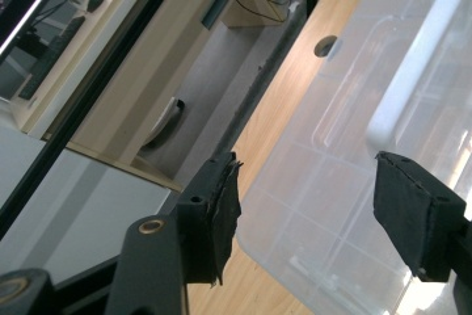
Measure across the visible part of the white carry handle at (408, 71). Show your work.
True size ≈ 1.1 cm
Opposite edges: (400, 67), (420, 77)
Size in the image = √((420 − 400)² + (77 − 67)²) = 22 px
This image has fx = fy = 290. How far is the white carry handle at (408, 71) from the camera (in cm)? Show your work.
Distance from the camera = focal length × true size / size in the image = 290 × 1.1 / 22 = 14.5 cm
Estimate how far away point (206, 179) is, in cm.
8.5
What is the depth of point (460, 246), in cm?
6.7
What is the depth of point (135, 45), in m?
1.21
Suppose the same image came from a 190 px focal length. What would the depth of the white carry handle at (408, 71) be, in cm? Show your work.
Distance from the camera = focal length × true size / size in the image = 190 × 1.1 / 22 = 9.5 cm
